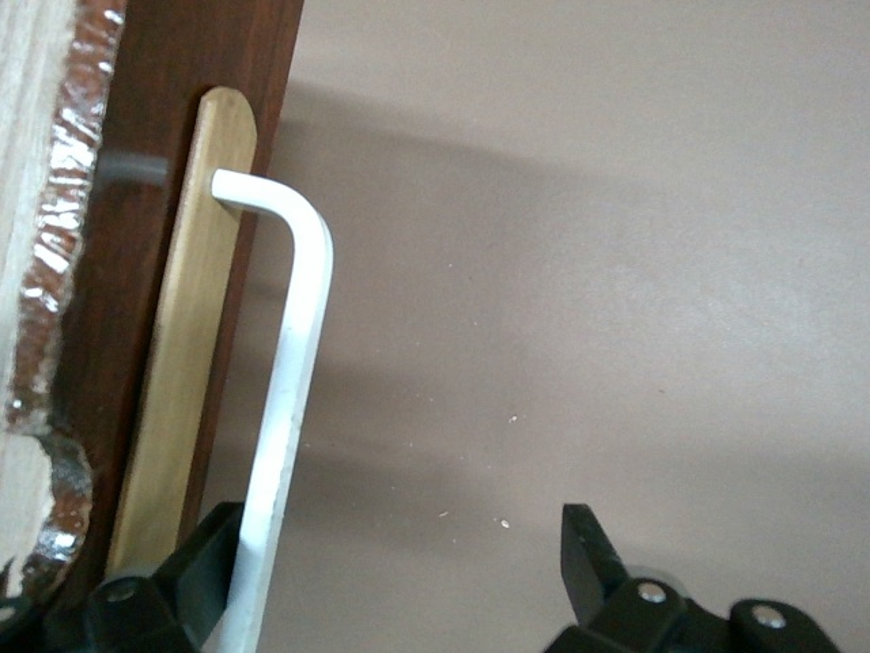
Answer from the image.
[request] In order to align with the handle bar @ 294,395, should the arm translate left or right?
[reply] Left.
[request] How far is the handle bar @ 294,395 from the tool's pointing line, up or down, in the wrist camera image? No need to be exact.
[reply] 5 cm up.
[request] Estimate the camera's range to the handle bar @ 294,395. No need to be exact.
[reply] Approx. 13 cm.
